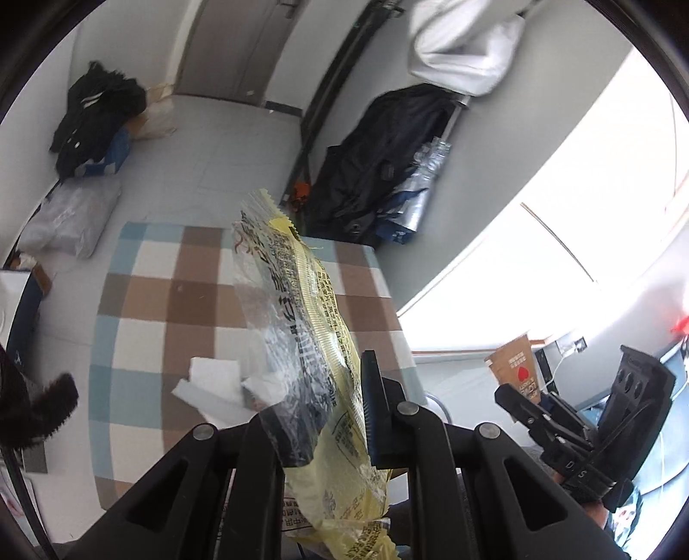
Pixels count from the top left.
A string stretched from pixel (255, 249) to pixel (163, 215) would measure 1042 millimetres.
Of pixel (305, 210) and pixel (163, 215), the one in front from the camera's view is pixel (305, 210).
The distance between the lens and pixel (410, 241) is 536 millimetres.
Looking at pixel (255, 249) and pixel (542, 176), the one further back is pixel (542, 176).
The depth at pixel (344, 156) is 472 millimetres.
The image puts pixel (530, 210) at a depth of 349 millimetres.
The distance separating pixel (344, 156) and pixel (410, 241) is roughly 219 millimetres.
